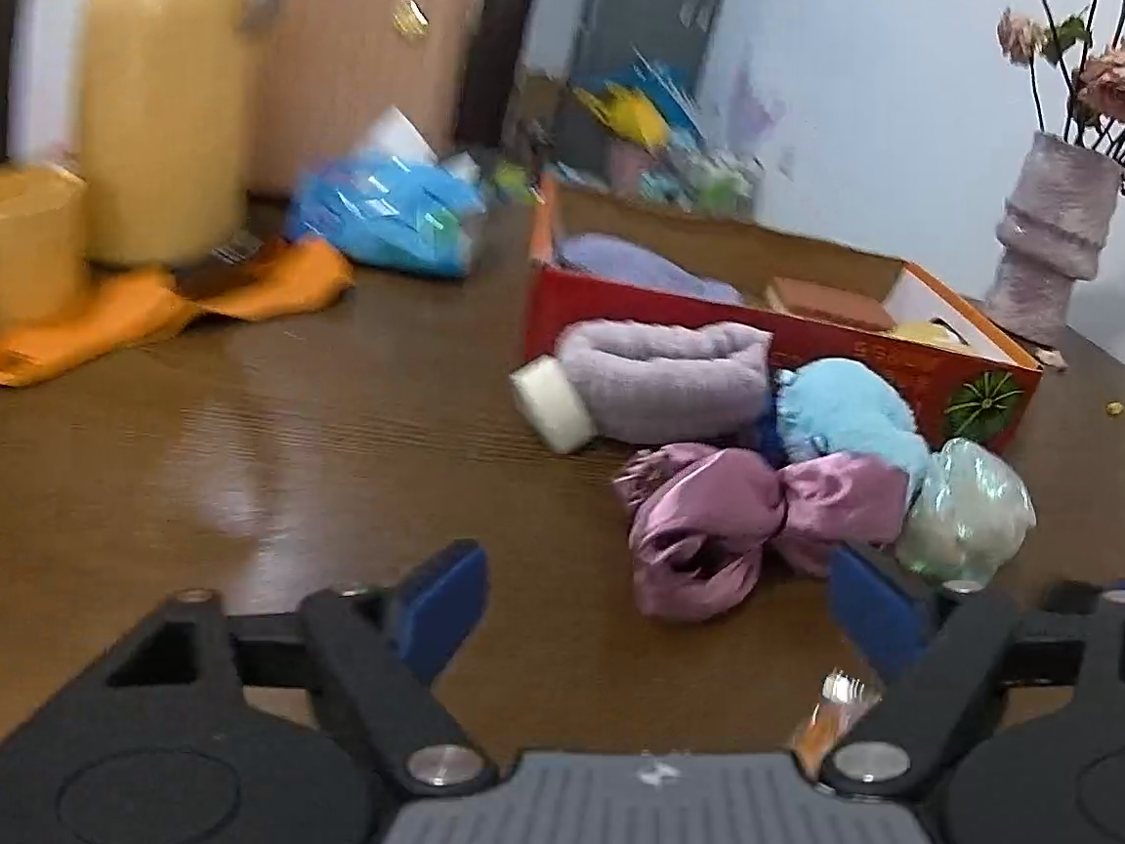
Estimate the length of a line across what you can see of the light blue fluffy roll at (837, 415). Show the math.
Real size ≈ 7.4 cm
Edges: (774, 399), (923, 438)
Apparent size = √((923 − 774)² + (438 − 399)²) = 154 px
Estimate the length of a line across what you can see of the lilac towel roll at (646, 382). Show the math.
Real size ≈ 9.4 cm
Edges: (568, 381), (769, 384)
Apparent size = √((769 − 568)² + (384 − 381)²) = 201 px
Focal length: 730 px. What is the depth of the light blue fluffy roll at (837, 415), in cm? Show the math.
Distance from the camera = focal length × real size / apparent size = 730 × 7.4 / 154 = 35.1 cm
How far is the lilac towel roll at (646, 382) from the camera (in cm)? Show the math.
Distance from the camera = focal length × real size / apparent size = 730 × 9.4 / 201 = 34.1 cm
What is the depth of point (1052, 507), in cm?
42.1
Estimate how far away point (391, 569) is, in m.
0.248
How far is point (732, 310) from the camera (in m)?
0.383
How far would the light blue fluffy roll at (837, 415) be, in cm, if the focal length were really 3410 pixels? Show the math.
Distance from the camera = focal length × real size / apparent size = 3410 × 7.4 / 154 = 163.9 cm
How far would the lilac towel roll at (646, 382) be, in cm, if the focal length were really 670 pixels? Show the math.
Distance from the camera = focal length × real size / apparent size = 670 × 9.4 / 201 = 31.3 cm
